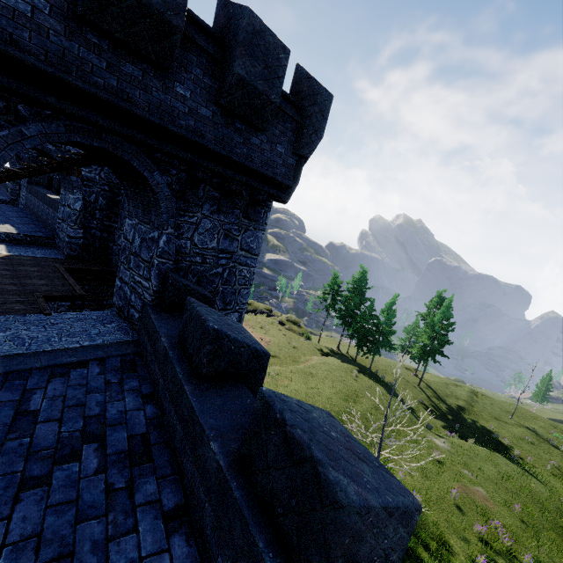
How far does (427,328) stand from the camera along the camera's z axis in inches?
1522

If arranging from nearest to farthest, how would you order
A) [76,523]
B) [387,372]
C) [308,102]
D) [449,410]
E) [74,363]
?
[76,523]
[74,363]
[308,102]
[449,410]
[387,372]

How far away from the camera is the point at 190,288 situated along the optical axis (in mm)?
6715

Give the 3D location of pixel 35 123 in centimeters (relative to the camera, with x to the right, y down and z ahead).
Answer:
(-395, -254, 452)

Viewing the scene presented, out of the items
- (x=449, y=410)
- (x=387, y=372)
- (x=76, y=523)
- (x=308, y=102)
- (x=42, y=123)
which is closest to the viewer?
(x=76, y=523)

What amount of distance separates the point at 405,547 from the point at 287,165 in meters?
8.15

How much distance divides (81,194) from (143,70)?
8878 millimetres

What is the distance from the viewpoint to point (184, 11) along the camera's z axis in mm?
4727

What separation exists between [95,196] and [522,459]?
4282 cm

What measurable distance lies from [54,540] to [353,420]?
78.4 feet

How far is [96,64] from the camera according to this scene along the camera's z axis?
4527mm

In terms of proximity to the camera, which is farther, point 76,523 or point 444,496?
point 444,496

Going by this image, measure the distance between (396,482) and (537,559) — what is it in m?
22.9

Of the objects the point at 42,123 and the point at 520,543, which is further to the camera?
the point at 520,543

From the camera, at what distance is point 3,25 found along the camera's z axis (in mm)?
3738

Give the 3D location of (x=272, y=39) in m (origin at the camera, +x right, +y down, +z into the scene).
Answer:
(-0.20, -5.21, 6.05)

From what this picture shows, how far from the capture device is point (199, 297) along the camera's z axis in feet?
22.7

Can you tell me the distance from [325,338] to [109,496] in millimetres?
51914

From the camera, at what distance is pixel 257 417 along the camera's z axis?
286 cm

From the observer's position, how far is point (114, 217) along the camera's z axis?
41.7ft

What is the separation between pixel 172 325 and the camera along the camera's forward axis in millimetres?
5977

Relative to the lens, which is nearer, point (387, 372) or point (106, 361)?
point (106, 361)

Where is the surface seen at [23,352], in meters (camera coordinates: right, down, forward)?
(-4.97, 1.36, 5.41)
